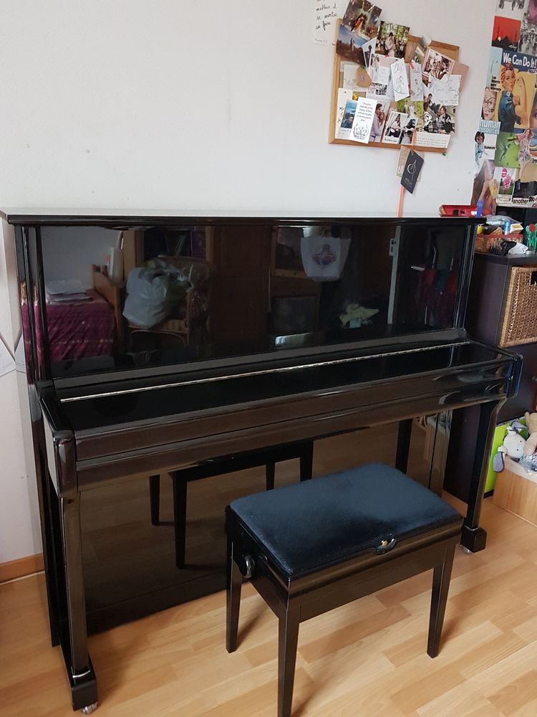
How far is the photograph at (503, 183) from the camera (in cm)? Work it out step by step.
Endpoints: (500, 167), (498, 203)
Physical size ≈ 16.8 cm
Size in pixels = √((500 − 498)² + (203 − 167)²) = 36 px
Focal length ≈ 540 px
Distance from the camera = focal length × physical size / size in pixels = 540 × 16.8 / 36 = 252.0 cm
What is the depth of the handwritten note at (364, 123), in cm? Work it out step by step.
Endpoints: (368, 98), (358, 143)
Physical size ≈ 16.9 cm
Size in pixels = √((368 − 358)² + (143 − 98)²) = 46 px
Distance from the camera = focal length × physical size / size in pixels = 540 × 16.9 / 46 = 198.4 cm
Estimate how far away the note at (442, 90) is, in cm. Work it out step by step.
Endpoints: (449, 74), (449, 106)
Physical size ≈ 12.8 cm
Size in pixels = 106 − 74 = 32 px
Distance from the camera = focal length × physical size / size in pixels = 540 × 12.8 / 32 = 216.0 cm
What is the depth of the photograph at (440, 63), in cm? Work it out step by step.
Endpoints: (423, 62), (452, 70)
Physical size ≈ 12.1 cm
Size in pixels = √((452 − 423)² + (70 − 62)²) = 30 px
Distance from the camera = focal length × physical size / size in pixels = 540 × 12.1 / 30 = 217.8 cm
